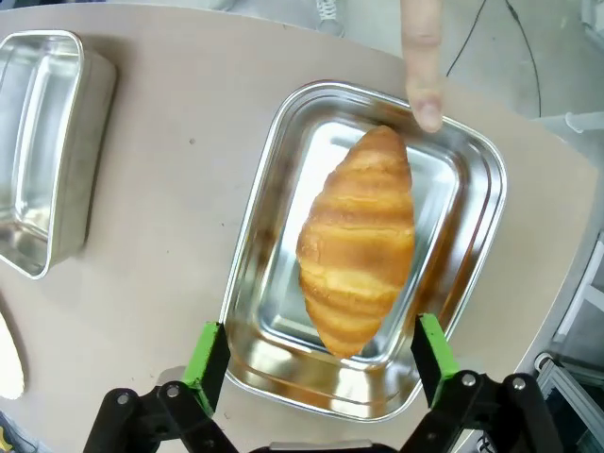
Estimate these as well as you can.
| bread pixel | (359, 241) |
